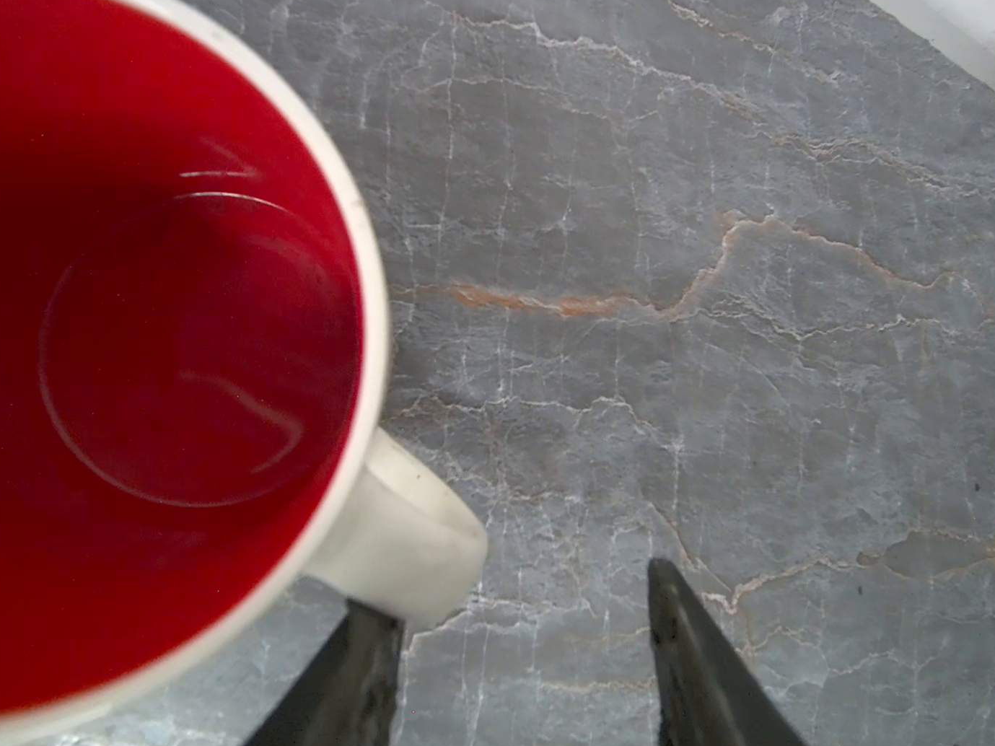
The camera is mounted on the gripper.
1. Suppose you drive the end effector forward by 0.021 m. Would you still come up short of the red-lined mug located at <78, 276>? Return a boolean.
true
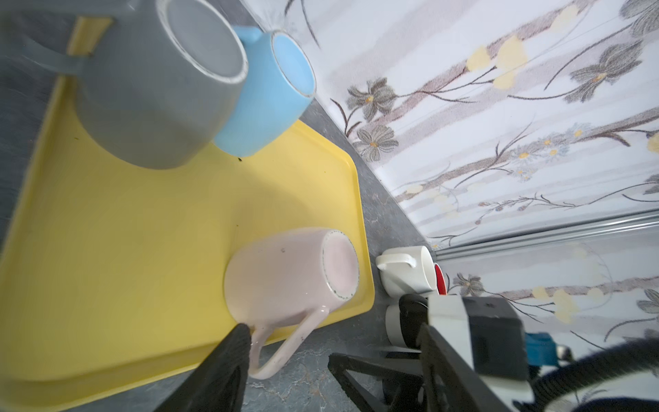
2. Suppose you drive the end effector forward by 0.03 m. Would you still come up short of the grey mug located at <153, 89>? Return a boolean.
true
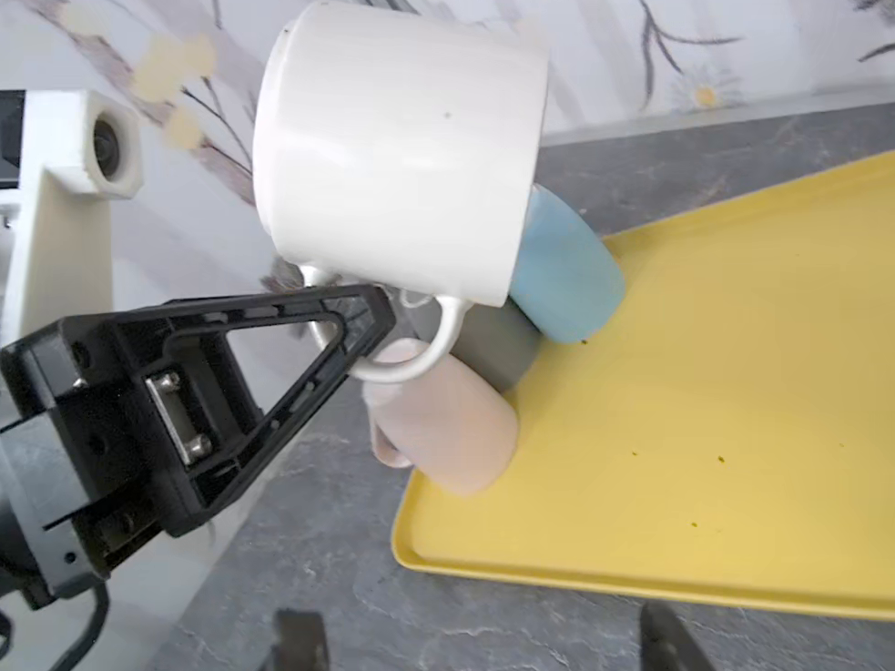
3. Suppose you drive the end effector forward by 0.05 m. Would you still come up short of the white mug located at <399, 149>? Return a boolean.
true
